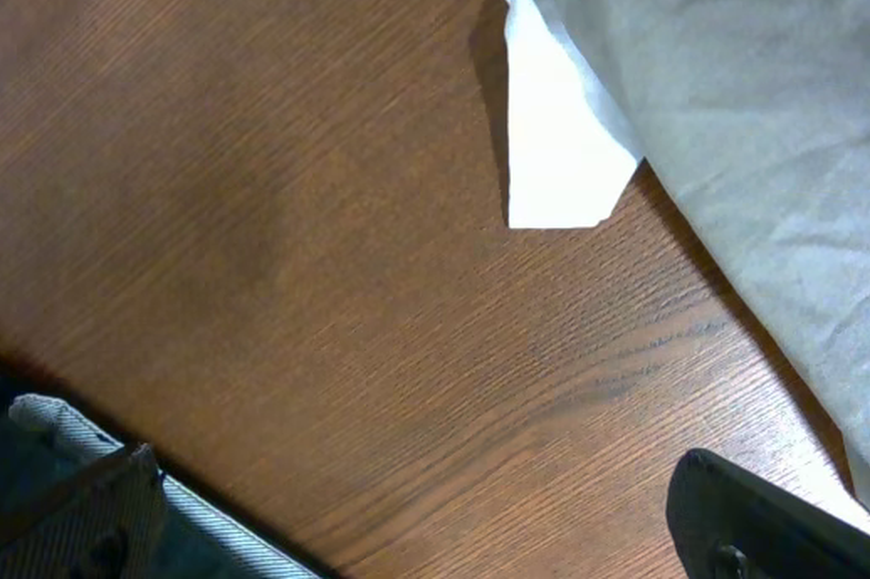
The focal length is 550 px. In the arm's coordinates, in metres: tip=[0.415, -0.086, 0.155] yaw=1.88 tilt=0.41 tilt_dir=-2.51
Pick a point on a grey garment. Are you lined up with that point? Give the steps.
Grey garment: at (780, 76)
Where the gripper would land: (464, 336)
Error right in the image ≈ 0.120 m
Error up in the image ≈ 0.107 m
Image right, in the arm's axes = (cos(yaw), sin(yaw)) = (cos(1.88), sin(1.88)) = (-0.304, 0.953)
Image up, in the arm's axes = (-sin(yaw), cos(yaw)) = (-0.953, -0.304)
Move = error right * image right + error up * image up = 0.120 * (-0.304, 0.953) + 0.107 * (-0.953, -0.304) = (-0.138, 0.082) m
Goal = tip + move = (0.415, -0.086) + (-0.138, 0.082) = (0.277, -0.004) m
Distance to move = sqrt((-0.138)^2 + 0.082^2) = 0.161 m
Lined up (within 0.02 m)? 0.161 >= 0.02, so no
